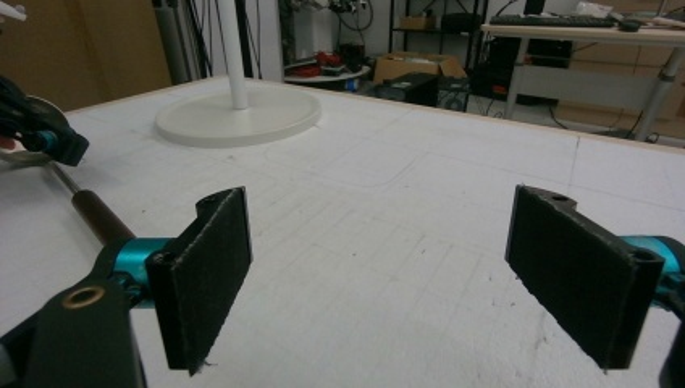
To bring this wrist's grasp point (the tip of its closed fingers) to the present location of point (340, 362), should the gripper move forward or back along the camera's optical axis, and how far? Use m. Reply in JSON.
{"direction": "forward", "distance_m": 0.048}

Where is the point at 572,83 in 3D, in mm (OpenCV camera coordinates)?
(1082, -517, 1635)

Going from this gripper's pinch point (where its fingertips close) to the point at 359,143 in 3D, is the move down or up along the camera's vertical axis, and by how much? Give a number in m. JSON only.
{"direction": "up", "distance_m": 0.061}

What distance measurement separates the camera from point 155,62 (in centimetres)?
165.5

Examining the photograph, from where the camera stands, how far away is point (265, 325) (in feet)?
0.587

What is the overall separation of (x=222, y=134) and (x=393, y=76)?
2.309 metres

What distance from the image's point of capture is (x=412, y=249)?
0.749 ft

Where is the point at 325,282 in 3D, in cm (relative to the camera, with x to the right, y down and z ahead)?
(-1.0, 5.2, 20.5)

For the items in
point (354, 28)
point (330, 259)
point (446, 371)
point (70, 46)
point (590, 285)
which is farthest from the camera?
point (354, 28)

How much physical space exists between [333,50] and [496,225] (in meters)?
3.126

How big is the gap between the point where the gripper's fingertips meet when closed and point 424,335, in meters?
0.093

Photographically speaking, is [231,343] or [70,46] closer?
[231,343]

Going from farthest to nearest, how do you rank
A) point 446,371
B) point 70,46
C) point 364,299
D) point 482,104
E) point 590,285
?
point 482,104 → point 70,46 → point 364,299 → point 446,371 → point 590,285

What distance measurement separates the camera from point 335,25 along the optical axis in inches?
122.38

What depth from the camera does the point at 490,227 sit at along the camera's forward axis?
24.8 centimetres

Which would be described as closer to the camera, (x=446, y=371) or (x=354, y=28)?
(x=446, y=371)

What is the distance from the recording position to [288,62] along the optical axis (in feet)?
8.962

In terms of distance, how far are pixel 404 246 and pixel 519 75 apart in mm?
1851

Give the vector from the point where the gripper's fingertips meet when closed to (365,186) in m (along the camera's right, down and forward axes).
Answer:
(0.011, -0.012, 0.187)

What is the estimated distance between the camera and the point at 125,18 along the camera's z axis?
1486 millimetres

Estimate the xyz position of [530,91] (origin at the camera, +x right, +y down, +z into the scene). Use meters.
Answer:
(0.944, -0.511, 1.747)

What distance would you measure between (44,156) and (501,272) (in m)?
0.443

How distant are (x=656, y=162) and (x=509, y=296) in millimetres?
257

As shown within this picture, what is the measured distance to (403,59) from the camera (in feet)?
8.123

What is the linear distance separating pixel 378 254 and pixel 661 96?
1.843 m

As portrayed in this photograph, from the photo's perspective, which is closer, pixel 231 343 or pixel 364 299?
pixel 231 343

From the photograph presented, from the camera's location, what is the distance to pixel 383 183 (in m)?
0.304
